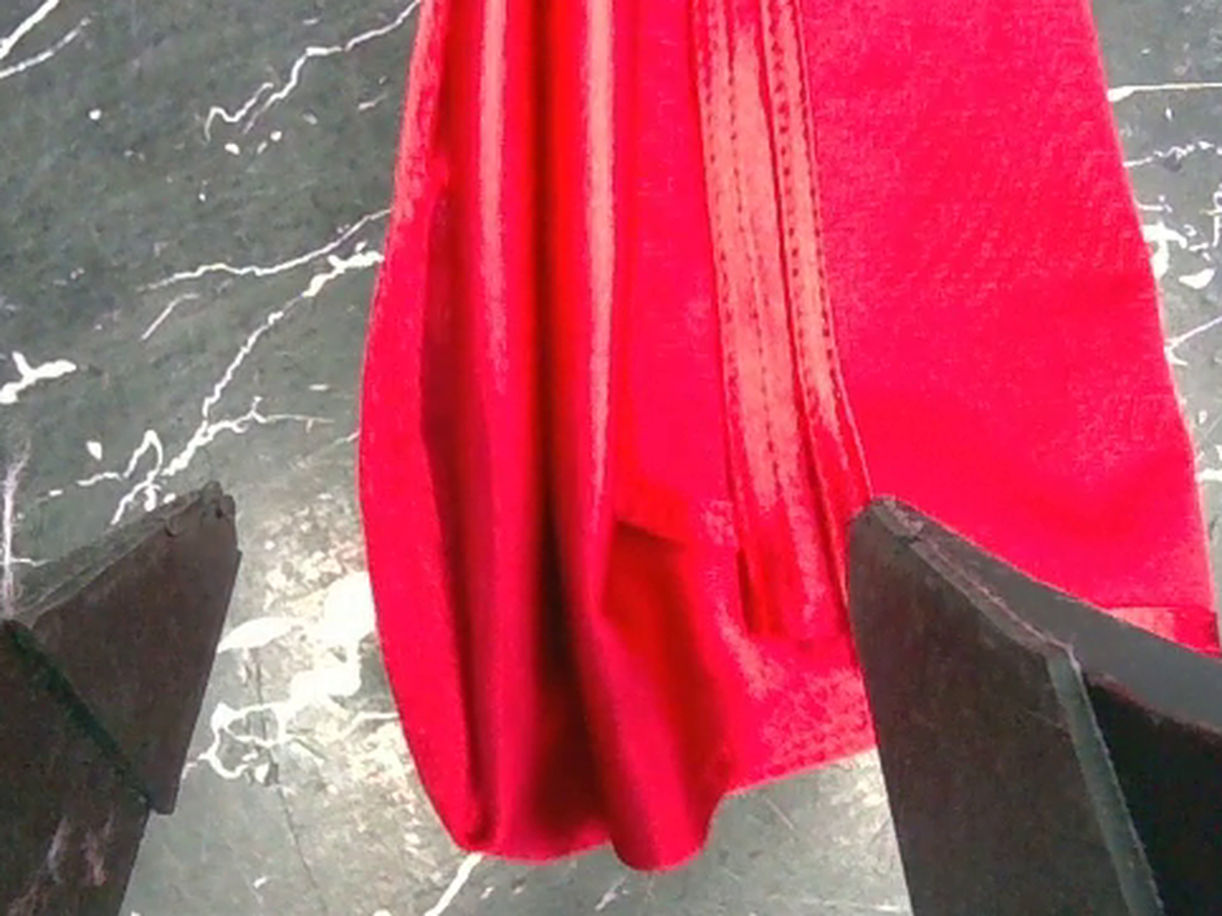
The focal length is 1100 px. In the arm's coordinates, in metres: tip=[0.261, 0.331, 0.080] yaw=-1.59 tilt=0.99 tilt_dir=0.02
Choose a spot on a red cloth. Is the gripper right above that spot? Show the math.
Red cloth: pixel (770, 279)
Where the gripper would land: (554, 520)
Gap right in the picture ≈ 0.040 m
Gap up in the picture ≈ 0.044 m
Picture right, in the arm's axes = (cos(yaw), sin(yaw)) = (cos(-1.59), sin(-1.59)) = (-0.019, -1.000)
Picture up, in the arm's axes = (-sin(yaw), cos(yaw)) = (1.000, -0.019)
Move = gap right × picture right + gap up × picture up = 0.040 × (-0.019, -1.000) + 0.044 × (1.000, -0.019) = (0.043, -0.041) m
New position = tip + move = (0.261, 0.331) + (0.043, -0.041) = (0.304, 0.290) m
Distance to move = √(0.043² + (-0.041)²) = 0.059 m
Lined up (within 0.02 m)? 0.059 ≥ 0.02, so no
